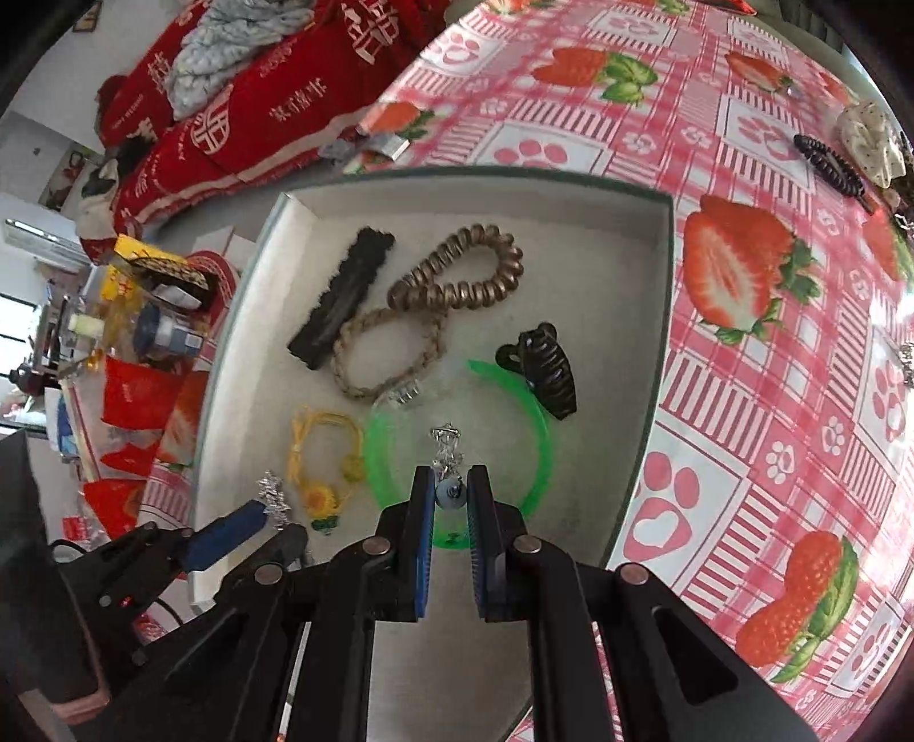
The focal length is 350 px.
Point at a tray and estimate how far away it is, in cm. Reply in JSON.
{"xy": [449, 676], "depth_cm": 12.9}
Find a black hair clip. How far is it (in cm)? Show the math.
Position in the image: (537, 357)
Endpoints: (520, 334), (562, 418)
Size in the image = sqrt((562 - 520)^2 + (418 - 334)^2) = 94 px
Physical size ≈ 3.6 cm
Distance from the camera = focal length * physical size / size in the image = 350 * 3.6 / 94 = 13.4 cm
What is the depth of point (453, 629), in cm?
13.2
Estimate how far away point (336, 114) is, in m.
0.717
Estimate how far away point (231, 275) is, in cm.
55.5
